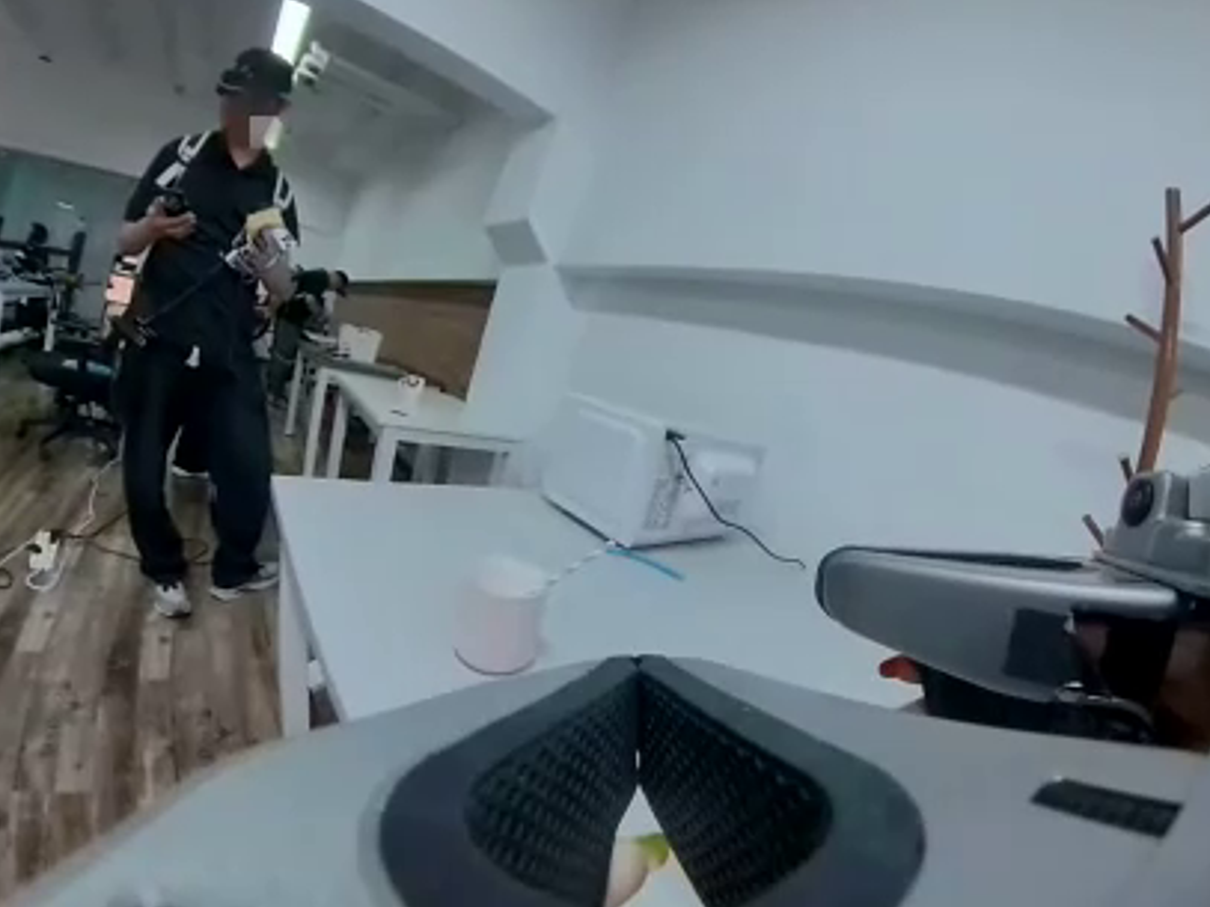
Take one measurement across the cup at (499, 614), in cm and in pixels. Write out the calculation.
Actual size ≈ 7.8 cm
Opposite edges: (458, 607), (540, 622)
Size in pixels = √((540 − 458)² + (622 − 607)²) = 83 px
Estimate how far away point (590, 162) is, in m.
1.826
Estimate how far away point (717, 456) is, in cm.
91.7
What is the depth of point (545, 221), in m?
1.791
